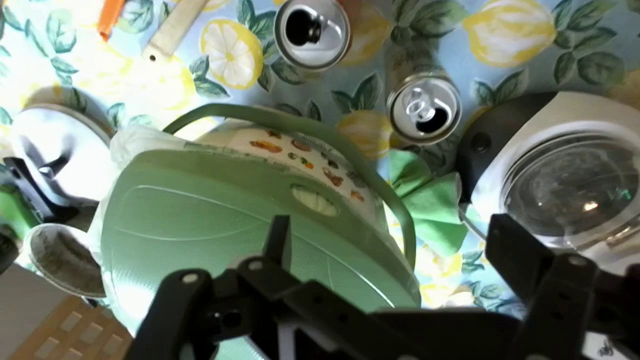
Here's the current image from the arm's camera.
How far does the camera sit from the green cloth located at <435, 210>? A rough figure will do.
0.44 meters
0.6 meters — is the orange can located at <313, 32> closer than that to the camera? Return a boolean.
true
